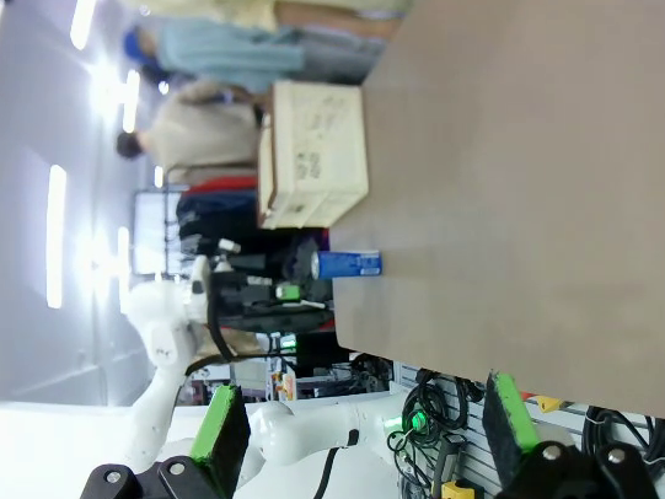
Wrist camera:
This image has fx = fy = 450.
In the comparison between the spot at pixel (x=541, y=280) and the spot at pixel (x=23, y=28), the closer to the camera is the spot at pixel (x=541, y=280).
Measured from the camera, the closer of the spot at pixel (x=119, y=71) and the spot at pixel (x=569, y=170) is the spot at pixel (x=569, y=170).
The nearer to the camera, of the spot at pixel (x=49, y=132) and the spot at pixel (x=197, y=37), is the spot at pixel (x=197, y=37).
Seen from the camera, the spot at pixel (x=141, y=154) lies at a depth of 241cm.
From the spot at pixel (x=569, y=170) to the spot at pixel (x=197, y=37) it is 221cm.
